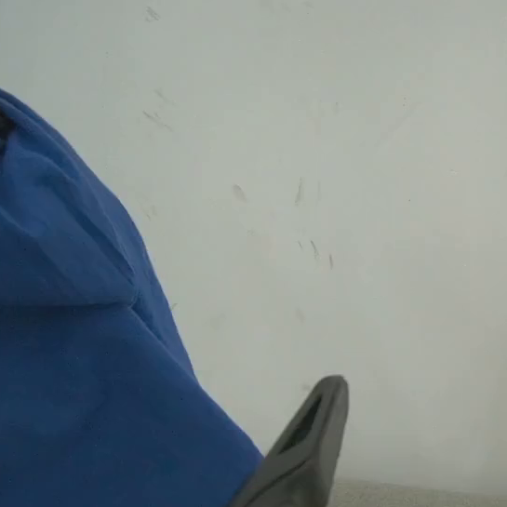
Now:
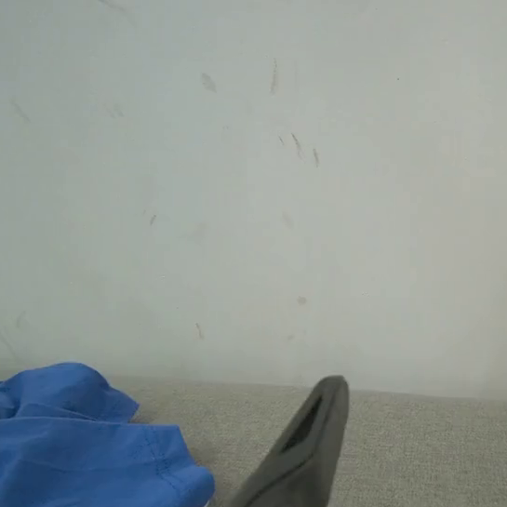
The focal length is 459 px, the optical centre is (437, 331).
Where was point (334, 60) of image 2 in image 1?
[353, 181]
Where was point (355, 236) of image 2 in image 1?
[361, 332]
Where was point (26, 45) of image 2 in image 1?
[76, 150]
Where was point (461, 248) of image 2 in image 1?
[459, 347]
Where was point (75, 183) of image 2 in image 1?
hidden
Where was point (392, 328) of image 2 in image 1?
[390, 418]
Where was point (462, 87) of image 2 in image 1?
[465, 209]
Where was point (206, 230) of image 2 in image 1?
[222, 319]
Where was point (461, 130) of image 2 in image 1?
[463, 244]
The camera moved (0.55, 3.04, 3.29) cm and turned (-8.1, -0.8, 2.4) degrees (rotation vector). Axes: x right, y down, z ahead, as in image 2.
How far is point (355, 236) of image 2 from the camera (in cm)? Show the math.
In image 1: (361, 332)
Lens distortion: small
Corrected for the turn = (361, 332) rotated by (8.1, 0.8, -2.4) degrees = (366, 270)
Shift in y = 270 - 236 = 34 px
Pixels from centre = 270 - 331 = -61 px
Depth = (focal length × move down - pixels from centre × move ahead) / shift = (459 × 3.04 - (-61) × 3.29) / 34 = (1395.36 - (-200.69)) / 34 = 1596.05 / 34 = 46.9 cm
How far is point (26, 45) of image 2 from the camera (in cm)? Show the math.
In image 1: (76, 150)
Lens distortion: too large to triangulate
Depth by eye ≈ 39.8 cm
